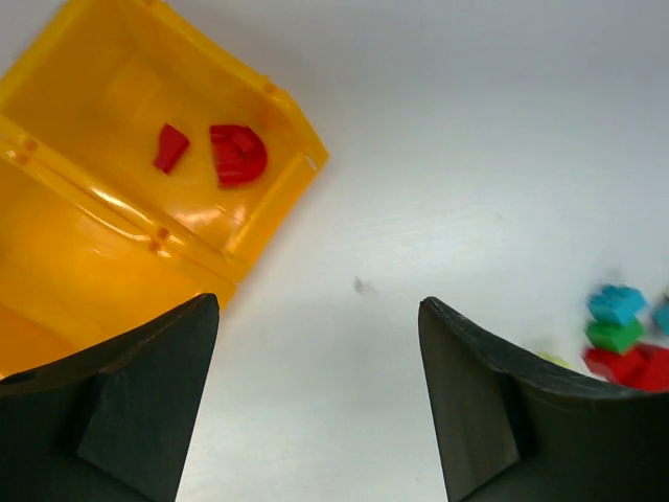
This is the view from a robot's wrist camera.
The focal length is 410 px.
Input: how far is the green brick @ (609,337) away from the gripper tips
Output: 32.6 cm.
